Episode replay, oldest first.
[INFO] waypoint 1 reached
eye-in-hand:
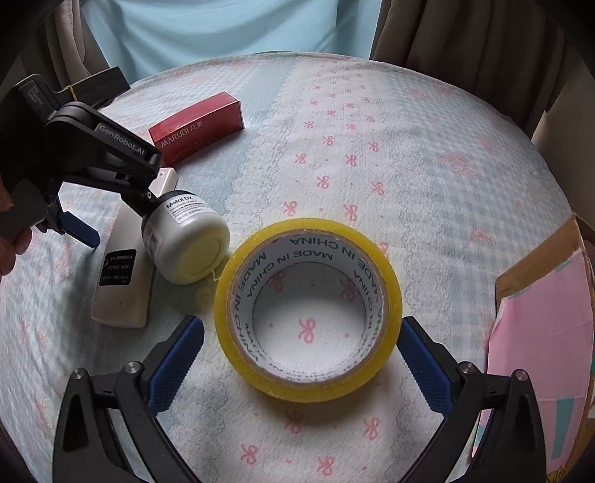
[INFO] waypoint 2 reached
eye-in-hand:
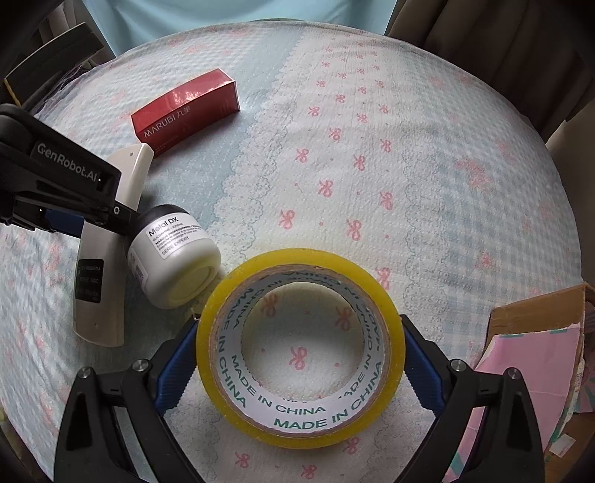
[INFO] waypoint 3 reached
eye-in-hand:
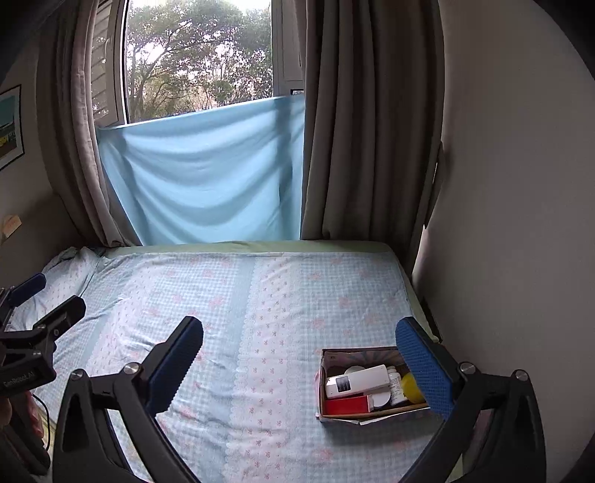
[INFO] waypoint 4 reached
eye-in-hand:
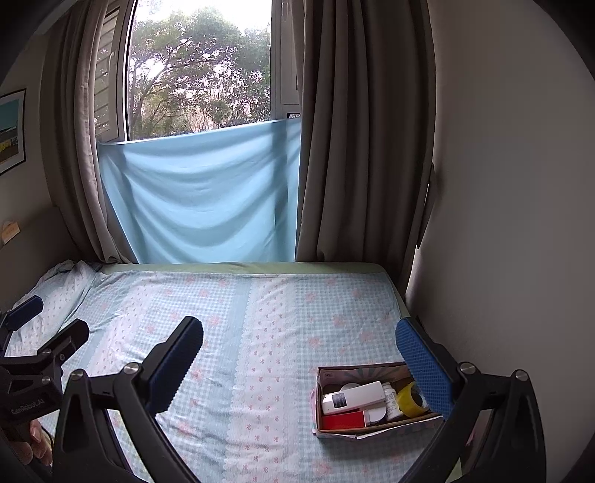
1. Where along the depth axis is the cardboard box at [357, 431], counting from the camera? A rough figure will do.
approximately 37 cm
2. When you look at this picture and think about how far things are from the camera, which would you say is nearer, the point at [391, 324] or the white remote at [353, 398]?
the white remote at [353, 398]
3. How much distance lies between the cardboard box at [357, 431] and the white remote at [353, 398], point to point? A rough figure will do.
approximately 10 cm
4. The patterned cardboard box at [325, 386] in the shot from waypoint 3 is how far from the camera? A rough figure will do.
approximately 47 cm
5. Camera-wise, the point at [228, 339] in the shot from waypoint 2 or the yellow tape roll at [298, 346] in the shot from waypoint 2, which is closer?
the point at [228, 339] in the shot from waypoint 2
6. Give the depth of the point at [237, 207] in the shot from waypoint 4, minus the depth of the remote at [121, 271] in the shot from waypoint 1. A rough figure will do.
100 cm
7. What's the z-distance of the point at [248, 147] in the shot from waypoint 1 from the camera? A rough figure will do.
approximately 22 cm
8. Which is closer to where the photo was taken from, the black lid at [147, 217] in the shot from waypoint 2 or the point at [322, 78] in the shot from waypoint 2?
the black lid at [147, 217] in the shot from waypoint 2
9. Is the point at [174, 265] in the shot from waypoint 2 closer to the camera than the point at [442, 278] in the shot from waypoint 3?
yes
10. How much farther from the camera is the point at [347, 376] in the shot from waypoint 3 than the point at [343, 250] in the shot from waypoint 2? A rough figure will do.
33 cm
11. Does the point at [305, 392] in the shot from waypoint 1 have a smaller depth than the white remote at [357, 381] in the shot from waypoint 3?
yes
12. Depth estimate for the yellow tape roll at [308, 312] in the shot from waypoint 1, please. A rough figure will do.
approximately 14 cm
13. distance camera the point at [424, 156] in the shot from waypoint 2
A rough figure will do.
approximately 18 cm
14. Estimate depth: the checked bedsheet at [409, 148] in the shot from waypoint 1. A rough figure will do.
approximately 21 cm
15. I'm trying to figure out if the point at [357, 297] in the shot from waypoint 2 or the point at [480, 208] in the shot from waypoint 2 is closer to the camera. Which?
the point at [357, 297] in the shot from waypoint 2
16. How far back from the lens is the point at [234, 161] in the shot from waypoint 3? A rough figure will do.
approximately 102 cm
